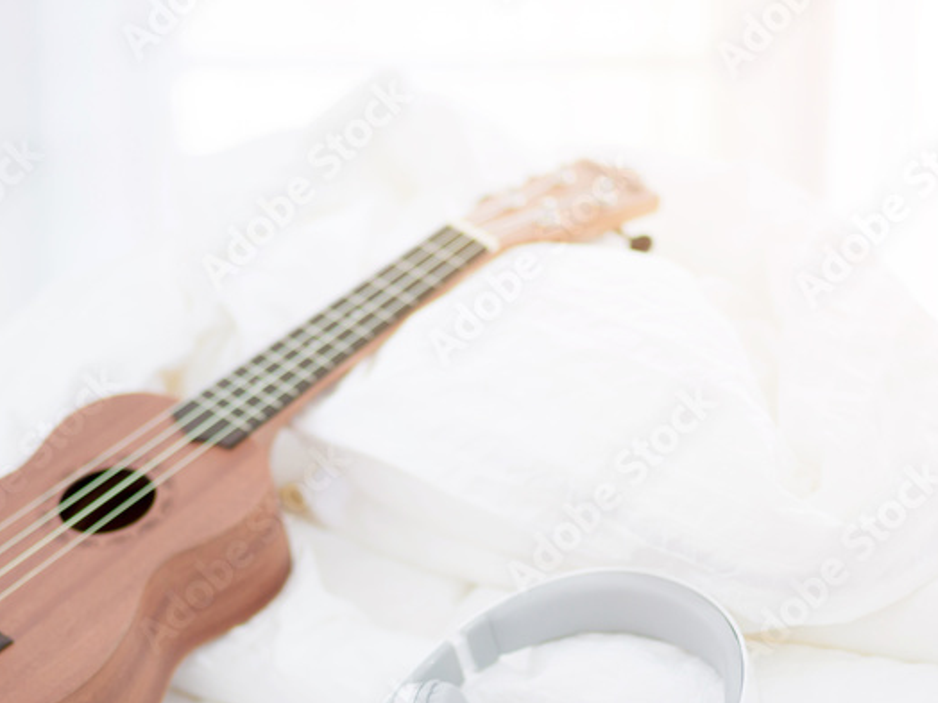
[request] Compare the headphone headband with the ukulele neck: which one is closer to the camera?
[reply] The headphone headband is closer to the camera.
[request] How far back from the lens is the brown wooden instrument? Round it.
[reply] Looks like 77 cm.
[request] how far is it the ukulele neck at (x=324, y=340) to the brown wooden instrument at (x=115, y=550)
Round it.
[reply] They're about 19 cm apart.
